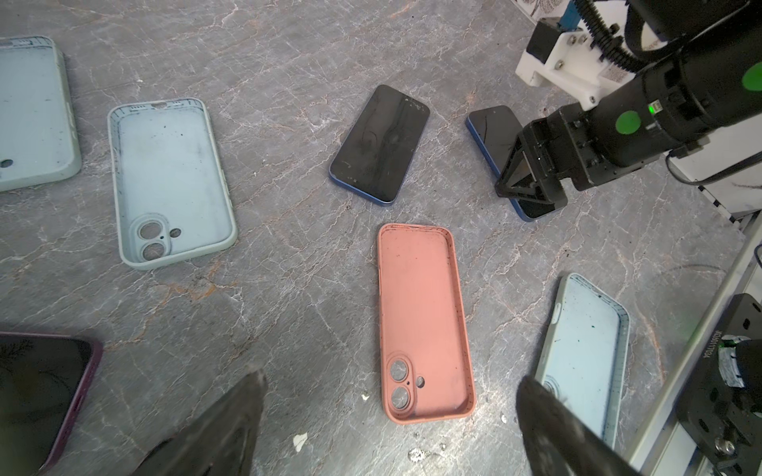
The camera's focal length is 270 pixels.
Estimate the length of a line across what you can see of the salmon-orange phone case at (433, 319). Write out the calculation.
Physical size ≈ 7.5 cm
Edge pixels: (380, 325), (464, 316)
Apparent size = √((464 - 380)² + (325 - 316)²) = 84 px
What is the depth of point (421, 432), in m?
0.199
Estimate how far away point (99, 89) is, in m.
0.246
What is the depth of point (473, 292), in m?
0.252
